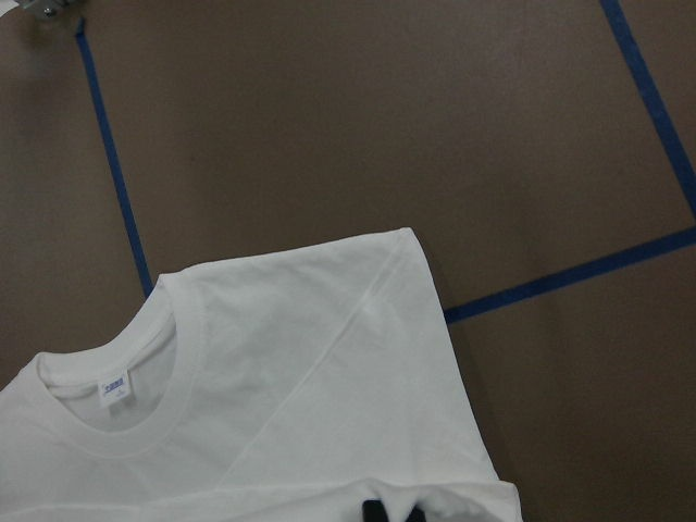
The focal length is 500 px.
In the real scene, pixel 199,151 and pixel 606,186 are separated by 12.0 inches, point to point.
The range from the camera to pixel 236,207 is 15.8 inches.
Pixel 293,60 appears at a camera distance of 15.6 inches.
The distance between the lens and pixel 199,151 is 16.3 inches.
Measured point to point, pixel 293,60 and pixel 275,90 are 1.1 inches apart.
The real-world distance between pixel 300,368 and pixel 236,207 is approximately 5.4 inches.
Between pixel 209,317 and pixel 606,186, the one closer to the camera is pixel 606,186.
